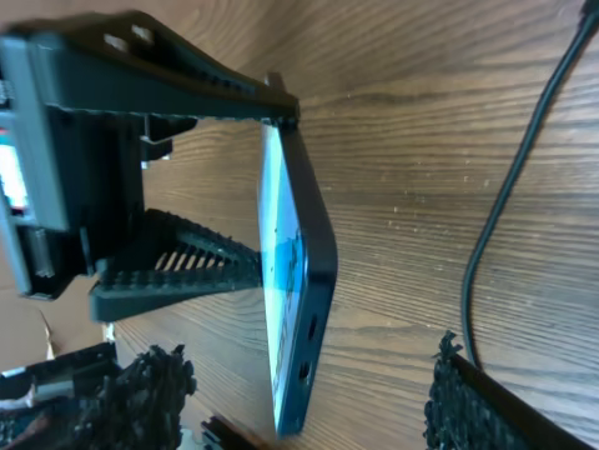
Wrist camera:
range to the phone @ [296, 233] from gripper tips = 3.3 cm
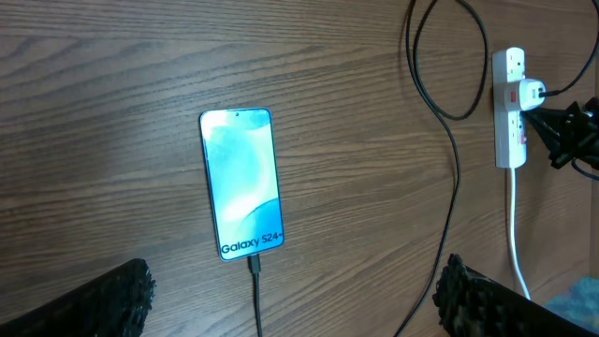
range to the phone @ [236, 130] from gripper tips = 24.2 cm
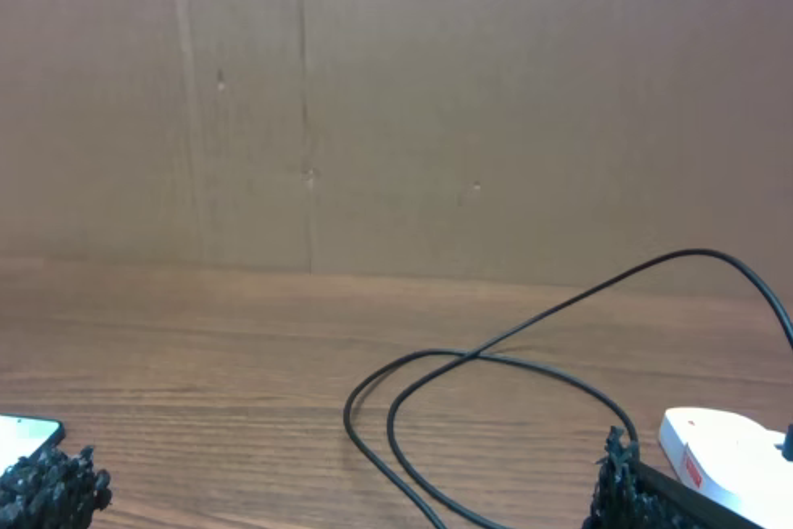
range to the phone from gripper tips = 38.1 cm
